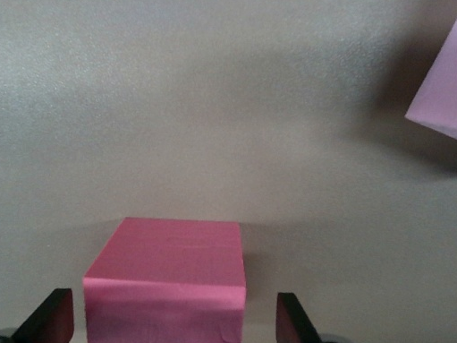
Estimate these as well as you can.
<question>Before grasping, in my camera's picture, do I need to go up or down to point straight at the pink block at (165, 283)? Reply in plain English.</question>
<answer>Up, toward the pink block at (165, 283).</answer>
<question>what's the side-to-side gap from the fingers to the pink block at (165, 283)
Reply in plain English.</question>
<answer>0.1 cm left or so.</answer>
